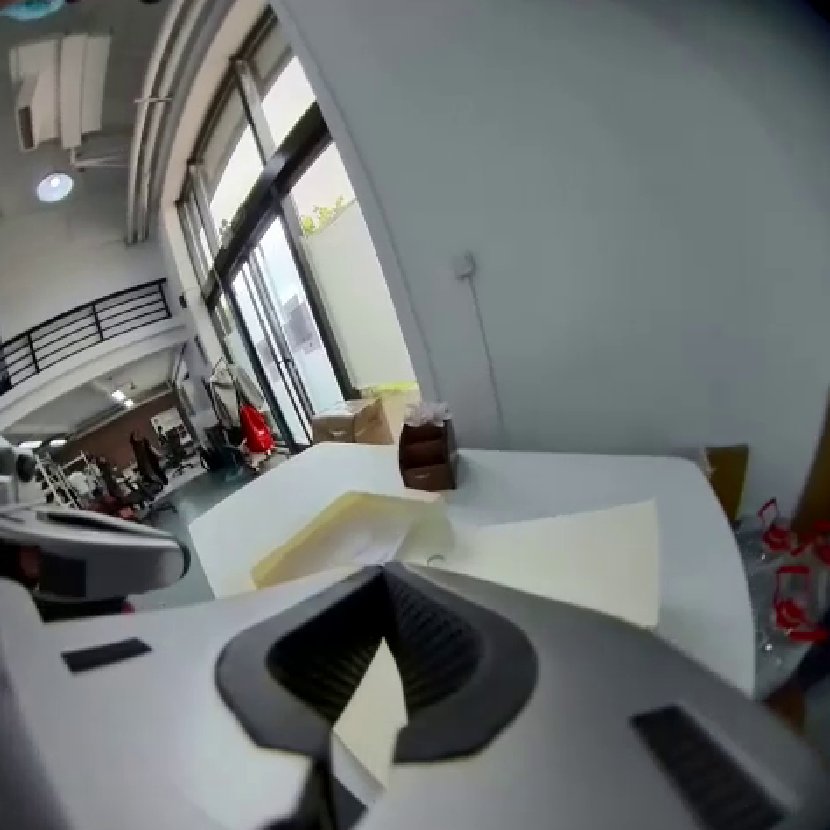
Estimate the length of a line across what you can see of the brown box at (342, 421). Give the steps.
True span ≈ 51.0 cm
Endpoints: (312, 421), (386, 421)
Span in the image = 386 - 312 = 74 px
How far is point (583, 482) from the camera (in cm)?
37.9
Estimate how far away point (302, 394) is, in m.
2.62
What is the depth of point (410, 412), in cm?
58.4
